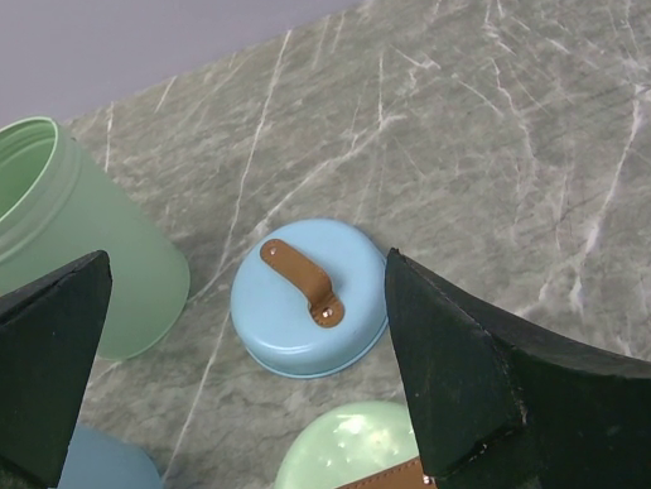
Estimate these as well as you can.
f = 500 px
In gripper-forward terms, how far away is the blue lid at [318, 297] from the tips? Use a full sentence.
Ignoring sideways offset, the blue lid at [318, 297] is ahead of the fingertips along the gripper's axis by 6.5 cm.
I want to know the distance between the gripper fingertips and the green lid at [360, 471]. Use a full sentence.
Right now, the green lid at [360, 471] is 15.5 cm from the gripper tips.
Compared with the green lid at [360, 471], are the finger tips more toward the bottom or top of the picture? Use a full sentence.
The finger tips are closer to the top edge than the green lid at [360, 471].
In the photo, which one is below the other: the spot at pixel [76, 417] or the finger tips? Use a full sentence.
The spot at pixel [76, 417] appears below the finger tips in the photo.
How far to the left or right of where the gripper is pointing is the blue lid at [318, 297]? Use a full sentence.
Measured left/right from the fingertips, the blue lid at [318, 297] sits 3.8 cm to the right.
